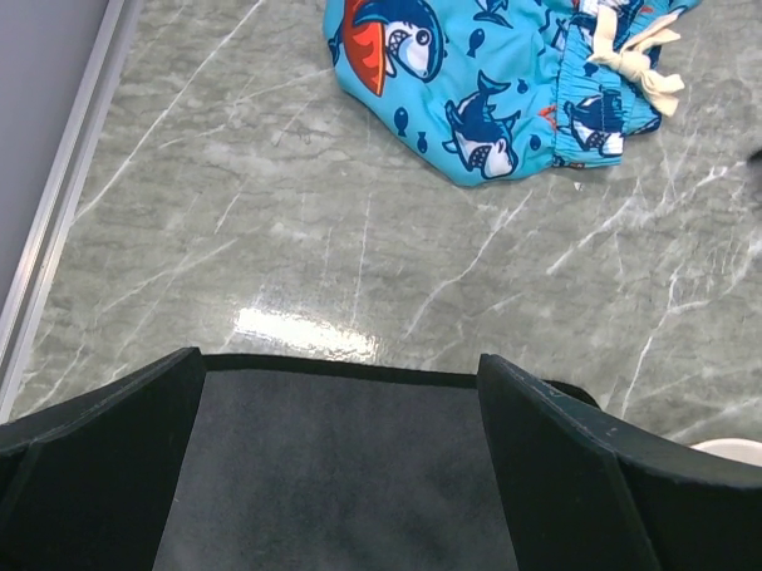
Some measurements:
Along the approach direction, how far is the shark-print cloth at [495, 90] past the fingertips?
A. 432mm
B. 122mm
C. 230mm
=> C. 230mm
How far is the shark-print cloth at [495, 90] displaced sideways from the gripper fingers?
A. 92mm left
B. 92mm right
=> B. 92mm right
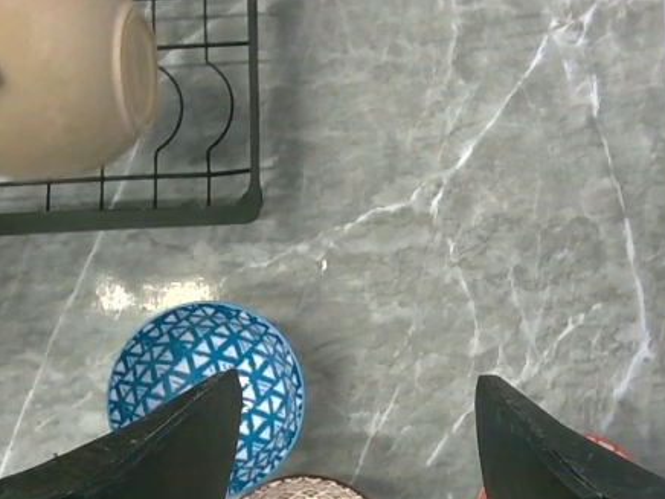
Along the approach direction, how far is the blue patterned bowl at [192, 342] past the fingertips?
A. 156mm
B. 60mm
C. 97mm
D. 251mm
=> A. 156mm
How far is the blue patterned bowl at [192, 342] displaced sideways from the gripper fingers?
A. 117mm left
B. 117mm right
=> A. 117mm left
